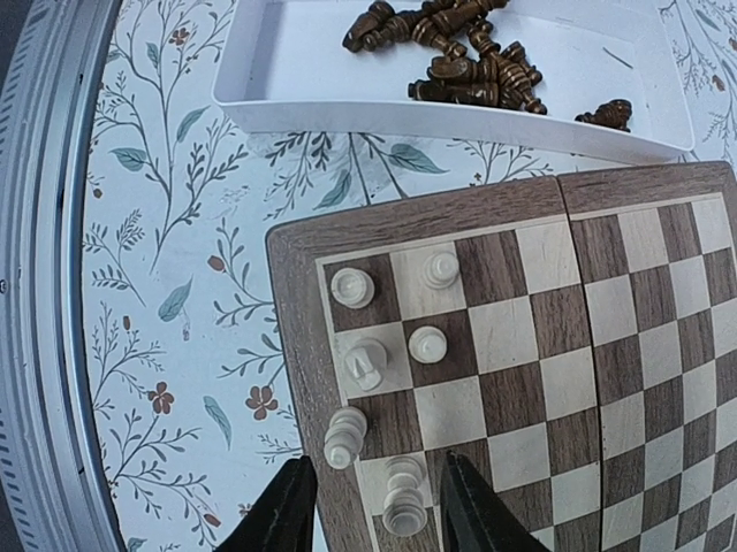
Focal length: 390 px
Input: What's the forward offset of the board at 584,382 from the fingertips along the tool axis? Round it. Reply in plain English.
Output: Approximately 0.06 m.
Input: What's the forward offset of the white two-compartment tray at 288,77 from the fingertips along the tool axis? Round it. Reply in plain English.
Output: Approximately 0.17 m.
Input: Is it an upward or downward move in the gripper's image to point at the white two-compartment tray at 288,77? Reply in plain English.
Output: It has to go up to point at the white two-compartment tray at 288,77.
Input: Align with the white two-compartment tray at 288,77: left or right? Reply in plain English.
Output: Left.
Input: How far to the left or right of where the gripper is pointing is the board at 584,382? Round it. Reply in plain English.
Output: About 0.10 m to the right.
